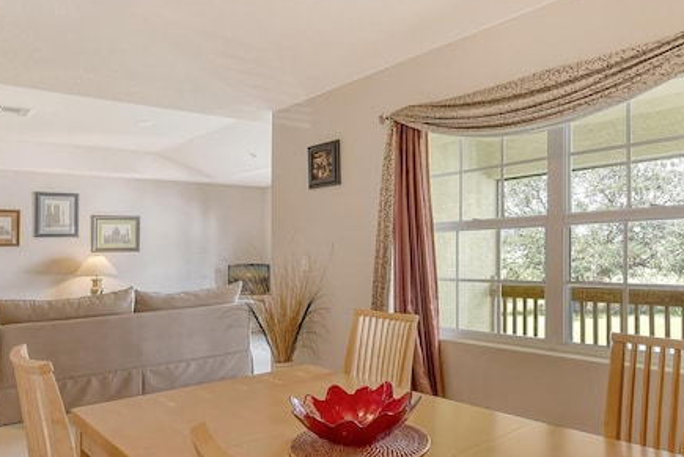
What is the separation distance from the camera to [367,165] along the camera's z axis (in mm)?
3626

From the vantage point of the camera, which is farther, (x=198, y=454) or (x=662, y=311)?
(x=662, y=311)

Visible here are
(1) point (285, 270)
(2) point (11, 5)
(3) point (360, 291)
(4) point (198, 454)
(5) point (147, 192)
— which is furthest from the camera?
(5) point (147, 192)

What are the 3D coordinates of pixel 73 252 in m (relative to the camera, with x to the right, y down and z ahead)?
(-3.37, 0.31, 7.33)

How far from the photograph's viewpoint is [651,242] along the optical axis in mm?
2381

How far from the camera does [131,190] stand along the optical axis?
7.77 metres

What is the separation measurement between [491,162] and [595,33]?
0.87m

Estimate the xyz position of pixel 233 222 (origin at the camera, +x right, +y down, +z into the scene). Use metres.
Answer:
(-1.61, -0.09, 8.56)

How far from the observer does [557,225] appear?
2676mm

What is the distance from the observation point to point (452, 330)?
3177 mm

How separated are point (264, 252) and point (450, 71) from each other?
614 cm

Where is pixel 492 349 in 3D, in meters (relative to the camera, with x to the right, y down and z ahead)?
(0.78, 0.63, 2.83)

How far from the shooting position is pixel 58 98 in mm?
4989

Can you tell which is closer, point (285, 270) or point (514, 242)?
point (514, 242)

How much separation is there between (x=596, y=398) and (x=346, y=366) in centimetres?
111

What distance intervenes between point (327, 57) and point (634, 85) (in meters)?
1.77

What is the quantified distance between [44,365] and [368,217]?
98.9 inches

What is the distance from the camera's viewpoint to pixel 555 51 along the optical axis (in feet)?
8.40

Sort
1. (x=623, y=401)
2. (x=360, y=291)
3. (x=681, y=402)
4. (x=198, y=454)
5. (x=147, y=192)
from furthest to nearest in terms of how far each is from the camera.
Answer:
(x=147, y=192), (x=360, y=291), (x=681, y=402), (x=623, y=401), (x=198, y=454)

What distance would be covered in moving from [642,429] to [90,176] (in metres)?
7.31

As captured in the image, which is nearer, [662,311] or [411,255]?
[662,311]

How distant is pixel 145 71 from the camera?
3.65 m

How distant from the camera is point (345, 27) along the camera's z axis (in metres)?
2.92
